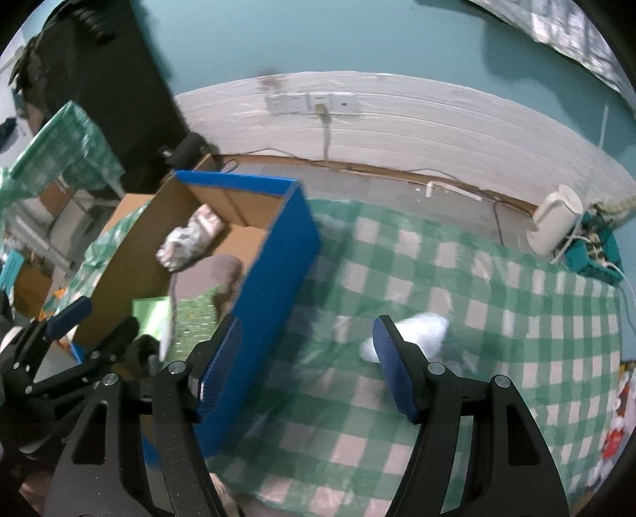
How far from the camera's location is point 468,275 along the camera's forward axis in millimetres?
274

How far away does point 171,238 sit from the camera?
12.73 inches

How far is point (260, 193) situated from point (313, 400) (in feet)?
0.773

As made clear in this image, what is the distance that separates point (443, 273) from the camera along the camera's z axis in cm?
28.2

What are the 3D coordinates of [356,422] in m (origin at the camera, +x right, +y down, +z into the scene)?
(0.051, 0.174, 0.214)

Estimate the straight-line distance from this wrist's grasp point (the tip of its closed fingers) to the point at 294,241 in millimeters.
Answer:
132

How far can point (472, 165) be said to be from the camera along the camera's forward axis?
683mm

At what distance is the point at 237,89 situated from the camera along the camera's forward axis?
757 millimetres

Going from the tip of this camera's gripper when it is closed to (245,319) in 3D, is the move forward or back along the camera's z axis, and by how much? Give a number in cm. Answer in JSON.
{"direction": "forward", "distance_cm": 6.8}

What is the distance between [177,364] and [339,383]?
0.668 feet

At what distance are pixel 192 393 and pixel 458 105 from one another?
84.6 centimetres

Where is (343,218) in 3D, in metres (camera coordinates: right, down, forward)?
(0.050, -0.055, 0.340)

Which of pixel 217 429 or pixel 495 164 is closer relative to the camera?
pixel 217 429

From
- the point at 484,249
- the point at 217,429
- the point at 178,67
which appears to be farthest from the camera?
the point at 178,67

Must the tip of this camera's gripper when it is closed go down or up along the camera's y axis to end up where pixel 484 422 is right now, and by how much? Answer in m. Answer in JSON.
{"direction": "down", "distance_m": 0.018}

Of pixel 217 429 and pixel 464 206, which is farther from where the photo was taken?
pixel 464 206

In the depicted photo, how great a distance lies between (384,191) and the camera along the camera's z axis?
2.805ft

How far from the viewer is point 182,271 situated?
0.333 metres

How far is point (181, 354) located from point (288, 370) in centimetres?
11.5

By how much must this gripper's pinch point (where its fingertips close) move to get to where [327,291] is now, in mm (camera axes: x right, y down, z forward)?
(22, 2, 152)

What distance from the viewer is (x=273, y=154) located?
1021 millimetres

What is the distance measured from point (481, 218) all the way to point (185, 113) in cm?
134.8

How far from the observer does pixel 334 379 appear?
237mm

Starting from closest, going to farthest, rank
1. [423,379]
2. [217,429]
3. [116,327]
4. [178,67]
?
[423,379] → [116,327] → [217,429] → [178,67]

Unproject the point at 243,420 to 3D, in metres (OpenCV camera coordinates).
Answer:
(-0.070, 0.179, 0.221)

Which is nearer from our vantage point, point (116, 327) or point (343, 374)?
point (116, 327)

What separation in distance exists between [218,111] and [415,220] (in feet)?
3.181
